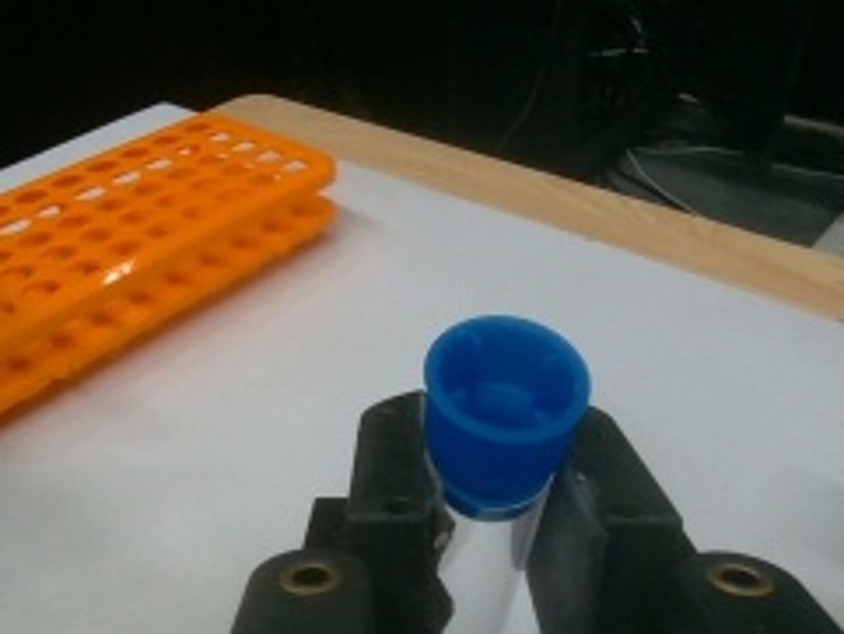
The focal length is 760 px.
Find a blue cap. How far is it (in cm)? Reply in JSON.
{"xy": [506, 373], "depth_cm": 8.6}
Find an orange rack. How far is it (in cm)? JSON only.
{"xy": [78, 260], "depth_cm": 35.9}
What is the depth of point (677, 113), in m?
2.061
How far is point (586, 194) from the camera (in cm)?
52.2
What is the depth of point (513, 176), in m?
0.547
